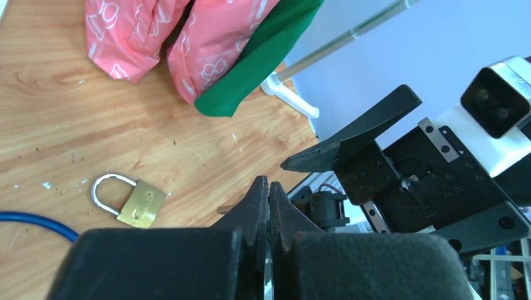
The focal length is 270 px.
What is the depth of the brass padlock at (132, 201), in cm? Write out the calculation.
Physical span ≈ 9.9 cm
Opposite edges: (94, 182), (157, 214)
Span in pixels = √((157 - 94)² + (214 - 182)²) = 71 px
Distance = focal length × physical span / span in pixels = 270 × 9.9 / 71 = 37.6 cm
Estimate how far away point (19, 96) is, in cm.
34.9
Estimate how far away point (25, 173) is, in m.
0.34
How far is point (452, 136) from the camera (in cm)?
20.9
